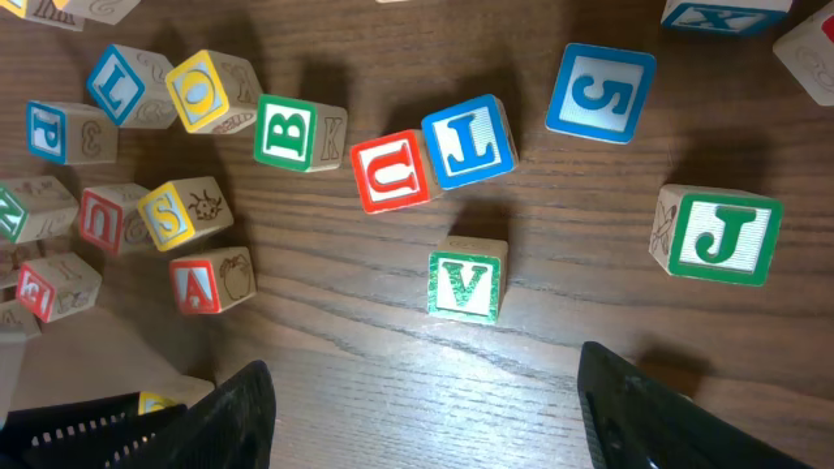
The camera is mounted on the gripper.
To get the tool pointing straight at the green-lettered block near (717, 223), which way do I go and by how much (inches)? right 4.1 inches and up 0.6 inches
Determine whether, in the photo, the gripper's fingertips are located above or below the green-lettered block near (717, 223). below
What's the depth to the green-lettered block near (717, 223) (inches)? approx. 5.6 inches
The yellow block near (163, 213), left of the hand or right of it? left
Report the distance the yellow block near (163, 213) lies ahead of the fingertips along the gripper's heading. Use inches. approx. 5.1 inches
